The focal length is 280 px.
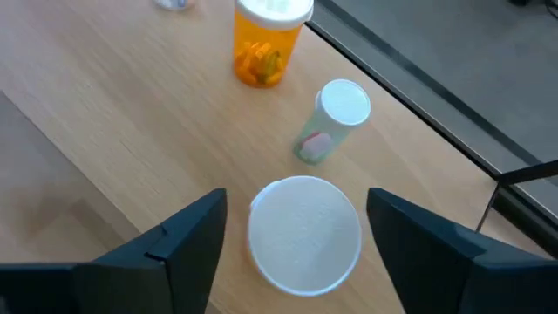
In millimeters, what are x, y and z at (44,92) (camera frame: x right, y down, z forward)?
(-142, -39, 172)

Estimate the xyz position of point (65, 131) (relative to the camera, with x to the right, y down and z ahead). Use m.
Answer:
(-0.125, -0.015, 0.166)

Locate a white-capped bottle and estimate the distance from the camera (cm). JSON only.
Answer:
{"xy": [304, 230], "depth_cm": 10.8}

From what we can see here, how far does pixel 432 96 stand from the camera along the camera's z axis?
1.357m

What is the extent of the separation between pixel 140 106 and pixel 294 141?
0.102m

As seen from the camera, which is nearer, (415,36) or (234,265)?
(234,265)

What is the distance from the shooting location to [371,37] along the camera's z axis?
1.428 m

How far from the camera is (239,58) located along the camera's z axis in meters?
0.184

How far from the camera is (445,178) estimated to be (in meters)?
0.206

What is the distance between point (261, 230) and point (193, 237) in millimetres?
38

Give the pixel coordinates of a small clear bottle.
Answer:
[331,118]

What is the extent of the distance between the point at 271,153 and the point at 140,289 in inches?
5.56

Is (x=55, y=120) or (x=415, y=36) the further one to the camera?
(x=415, y=36)

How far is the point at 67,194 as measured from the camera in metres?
0.194

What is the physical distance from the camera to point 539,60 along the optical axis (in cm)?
159.0

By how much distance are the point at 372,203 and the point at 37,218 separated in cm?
21.2

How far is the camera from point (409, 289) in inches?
3.20

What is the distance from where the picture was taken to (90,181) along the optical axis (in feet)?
0.523

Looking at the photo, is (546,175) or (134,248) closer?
(134,248)
